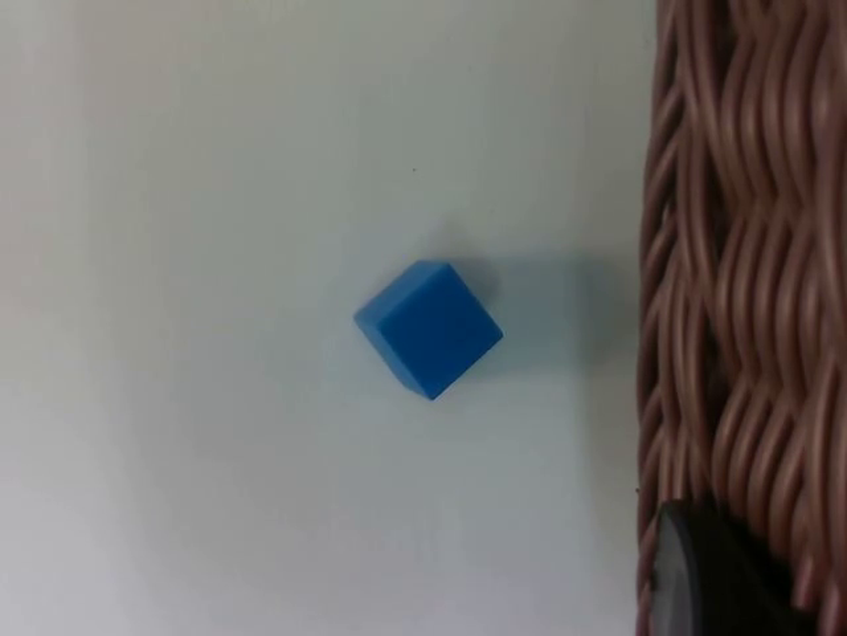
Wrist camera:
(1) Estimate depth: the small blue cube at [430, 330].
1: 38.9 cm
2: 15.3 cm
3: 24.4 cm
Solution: 3
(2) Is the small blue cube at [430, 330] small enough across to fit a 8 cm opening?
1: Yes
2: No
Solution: 1
